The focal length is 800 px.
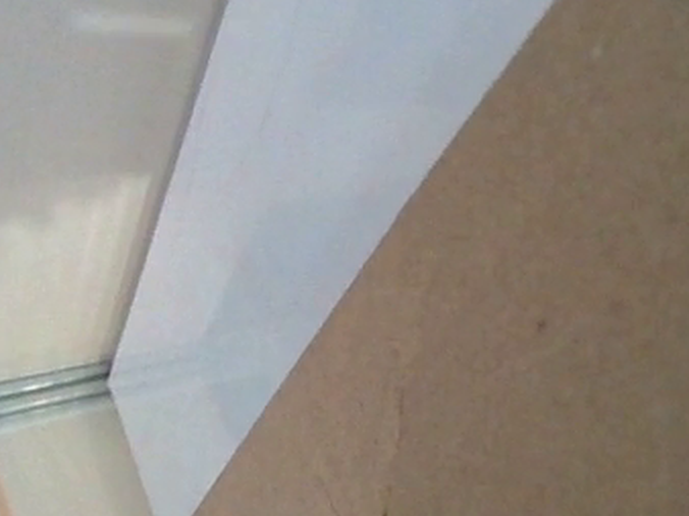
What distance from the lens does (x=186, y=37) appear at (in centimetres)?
52.2

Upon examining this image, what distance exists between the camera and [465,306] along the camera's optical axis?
77 mm

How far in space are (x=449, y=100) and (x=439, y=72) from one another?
12 mm

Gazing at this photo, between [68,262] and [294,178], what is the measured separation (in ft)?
1.062

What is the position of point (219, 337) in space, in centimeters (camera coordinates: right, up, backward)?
(-8.5, -5.5, -54.9)

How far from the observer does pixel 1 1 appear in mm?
452

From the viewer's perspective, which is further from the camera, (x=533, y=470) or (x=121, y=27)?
(x=121, y=27)

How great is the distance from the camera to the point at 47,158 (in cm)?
56.6

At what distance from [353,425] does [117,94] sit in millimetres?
483

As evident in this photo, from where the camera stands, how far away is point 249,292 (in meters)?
0.496

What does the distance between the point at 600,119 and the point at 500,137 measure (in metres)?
0.012

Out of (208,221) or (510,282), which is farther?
(208,221)

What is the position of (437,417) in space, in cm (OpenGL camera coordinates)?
(0.9, -1.6, -8.0)

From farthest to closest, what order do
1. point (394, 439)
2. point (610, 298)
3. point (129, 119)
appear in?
point (129, 119)
point (394, 439)
point (610, 298)

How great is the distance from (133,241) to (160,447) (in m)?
0.182

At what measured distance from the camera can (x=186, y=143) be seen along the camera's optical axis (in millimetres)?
548

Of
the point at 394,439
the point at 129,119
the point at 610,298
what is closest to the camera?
the point at 610,298

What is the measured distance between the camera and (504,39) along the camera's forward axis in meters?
0.286

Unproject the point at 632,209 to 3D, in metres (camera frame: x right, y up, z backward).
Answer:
(0.022, 0.004, -0.060)

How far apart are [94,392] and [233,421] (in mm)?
361

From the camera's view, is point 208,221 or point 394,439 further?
point 208,221

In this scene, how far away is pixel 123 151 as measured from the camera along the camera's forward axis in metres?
0.589

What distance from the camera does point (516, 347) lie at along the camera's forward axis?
0.228 ft
